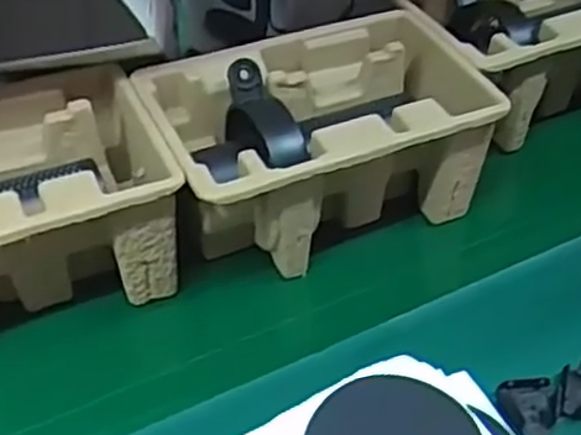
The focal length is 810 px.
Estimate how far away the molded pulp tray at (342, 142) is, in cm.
58.5
